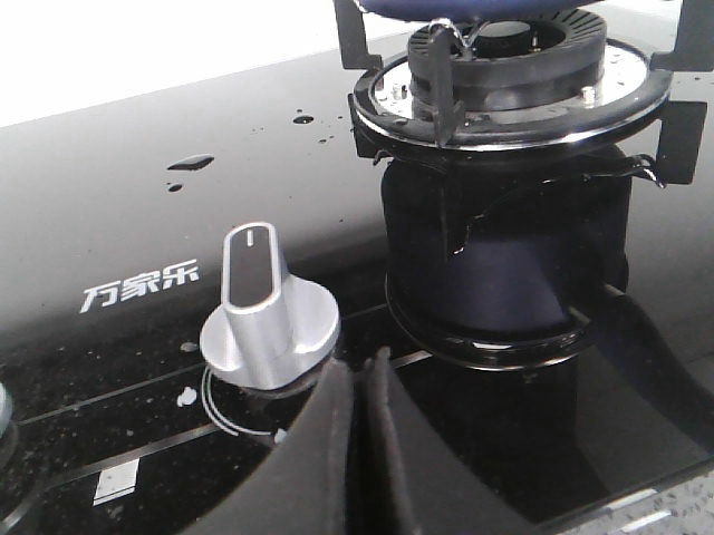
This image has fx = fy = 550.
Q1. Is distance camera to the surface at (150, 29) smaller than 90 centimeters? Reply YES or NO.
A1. YES

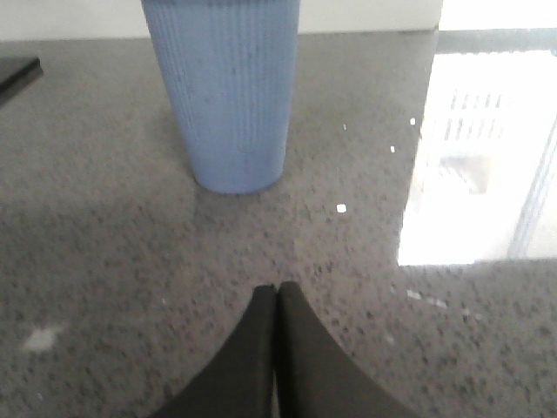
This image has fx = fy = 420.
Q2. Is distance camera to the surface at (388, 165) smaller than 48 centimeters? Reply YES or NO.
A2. YES

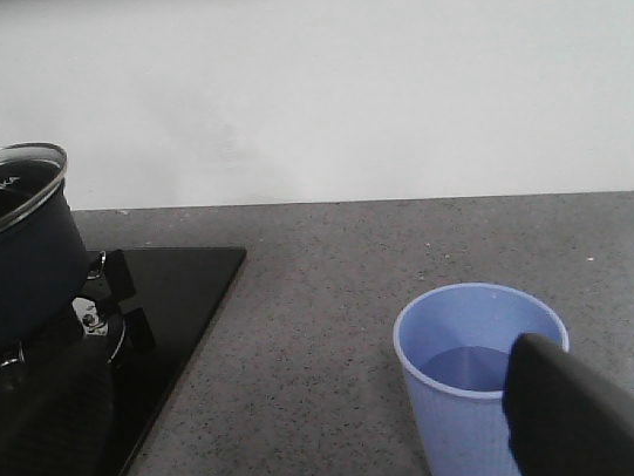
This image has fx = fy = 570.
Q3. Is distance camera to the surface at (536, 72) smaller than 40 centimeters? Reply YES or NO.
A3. NO

